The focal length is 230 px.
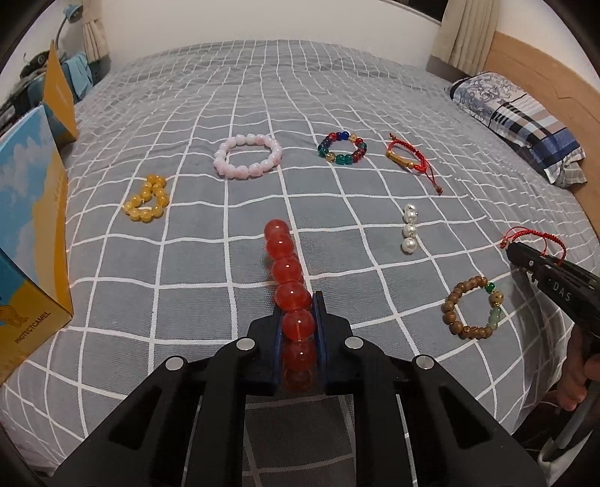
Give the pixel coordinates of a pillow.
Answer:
(521, 120)

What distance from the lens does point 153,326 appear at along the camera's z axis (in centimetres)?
10.7

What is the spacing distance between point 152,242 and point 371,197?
182 millimetres

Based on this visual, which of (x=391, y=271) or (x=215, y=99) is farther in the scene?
(x=215, y=99)

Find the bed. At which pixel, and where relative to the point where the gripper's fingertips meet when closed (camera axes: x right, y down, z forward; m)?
(300, 93), offset (0.005, -0.340, 0.260)

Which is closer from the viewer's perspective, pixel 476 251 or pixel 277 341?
pixel 277 341

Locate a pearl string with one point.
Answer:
(409, 228)

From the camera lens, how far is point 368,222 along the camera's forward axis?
17.5cm

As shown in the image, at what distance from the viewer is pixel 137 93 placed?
16.91 inches

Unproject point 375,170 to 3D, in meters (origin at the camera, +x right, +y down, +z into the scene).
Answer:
(0.079, -0.078, 0.219)

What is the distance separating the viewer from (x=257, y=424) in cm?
8.2

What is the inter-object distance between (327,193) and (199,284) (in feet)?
0.404

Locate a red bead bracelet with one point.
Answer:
(287, 272)

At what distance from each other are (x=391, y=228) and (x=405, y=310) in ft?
0.228

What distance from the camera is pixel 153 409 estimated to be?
4.5 cm

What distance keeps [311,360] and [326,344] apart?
18 millimetres

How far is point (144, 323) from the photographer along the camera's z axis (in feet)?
0.349

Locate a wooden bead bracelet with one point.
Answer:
(473, 308)

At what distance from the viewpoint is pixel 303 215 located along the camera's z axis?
0.172 meters

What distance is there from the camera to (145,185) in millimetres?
168

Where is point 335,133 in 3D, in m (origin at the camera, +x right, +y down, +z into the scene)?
(0.044, -0.133, 0.248)

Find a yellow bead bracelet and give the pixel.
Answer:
[147,199]
